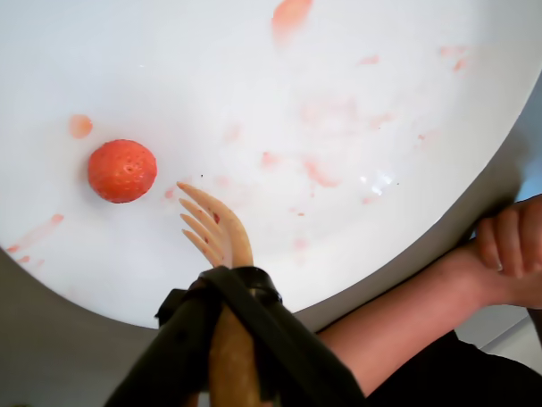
Q1. Is the distance from the camera to pixel [498, 293] smaller than the distance from the camera to pixel [256, 186]?
A1. nope

